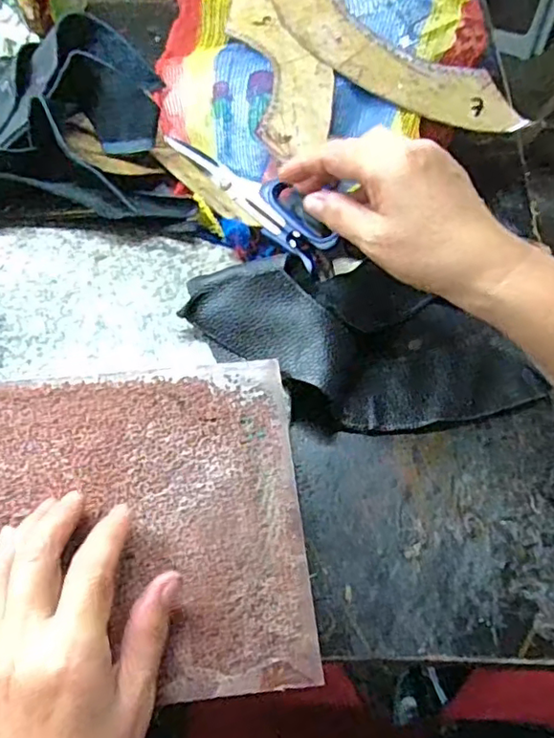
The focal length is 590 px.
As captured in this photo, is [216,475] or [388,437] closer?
[216,475]

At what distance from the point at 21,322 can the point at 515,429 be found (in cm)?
33.6

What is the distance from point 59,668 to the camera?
234 millimetres

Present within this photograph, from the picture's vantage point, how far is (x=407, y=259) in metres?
0.313

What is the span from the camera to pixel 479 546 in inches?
13.96

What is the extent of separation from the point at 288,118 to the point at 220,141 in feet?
0.197

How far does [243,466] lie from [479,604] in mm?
158

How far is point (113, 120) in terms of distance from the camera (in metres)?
0.452

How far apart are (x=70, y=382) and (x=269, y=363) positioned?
12.1cm

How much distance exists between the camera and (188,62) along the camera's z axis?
50.1 cm

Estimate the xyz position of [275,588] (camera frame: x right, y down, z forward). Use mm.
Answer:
(-1, 114, 303)

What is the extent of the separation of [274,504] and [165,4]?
1.716ft

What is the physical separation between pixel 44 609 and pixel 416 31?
482 mm

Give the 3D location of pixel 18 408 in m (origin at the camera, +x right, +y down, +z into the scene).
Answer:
(-0.152, 0.023, 0.343)

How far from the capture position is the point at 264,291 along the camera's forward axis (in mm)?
382

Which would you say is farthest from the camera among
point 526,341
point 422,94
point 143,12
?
point 143,12

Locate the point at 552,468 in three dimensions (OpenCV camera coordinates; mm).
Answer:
(175, 64, 378)

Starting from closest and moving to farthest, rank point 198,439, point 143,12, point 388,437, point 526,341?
point 526,341 → point 198,439 → point 388,437 → point 143,12

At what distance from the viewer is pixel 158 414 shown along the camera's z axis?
0.344 m

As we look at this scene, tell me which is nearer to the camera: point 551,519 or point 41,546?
point 41,546

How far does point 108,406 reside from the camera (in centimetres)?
34.5

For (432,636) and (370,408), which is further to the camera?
(370,408)

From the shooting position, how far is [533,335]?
11.73 inches
